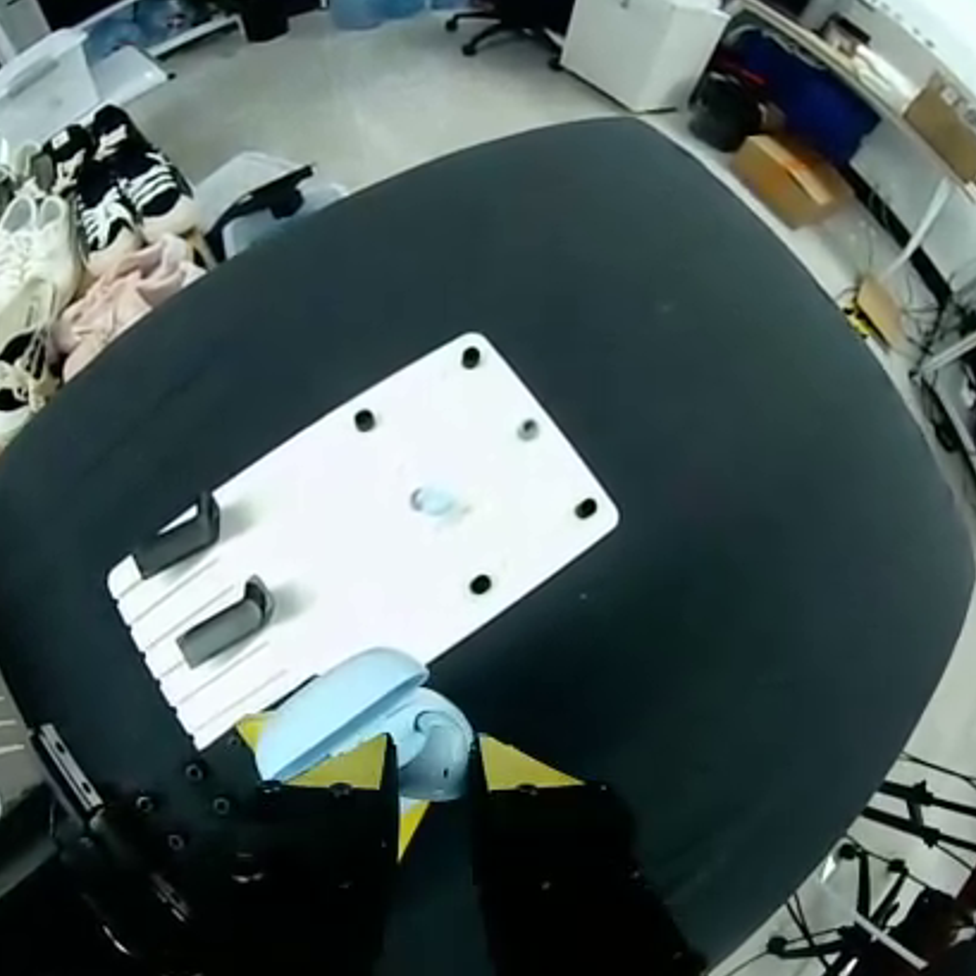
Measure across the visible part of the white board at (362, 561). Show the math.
True span: about 15.7 cm
Edges: (286, 445), (428, 660)
Span in pixels = sqrt((428 - 286)^2 + (660 - 445)^2) = 258 px
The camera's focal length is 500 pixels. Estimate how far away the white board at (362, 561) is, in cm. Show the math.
Distance from the camera = focal length * true span / span in pixels = 500 * 15.7 / 258 = 30.4 cm
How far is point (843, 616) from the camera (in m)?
0.308
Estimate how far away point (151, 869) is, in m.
0.108
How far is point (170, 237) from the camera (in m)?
0.508
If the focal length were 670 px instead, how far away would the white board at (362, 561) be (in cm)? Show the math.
Distance from the camera = focal length * true span / span in pixels = 670 * 15.7 / 258 = 40.8 cm
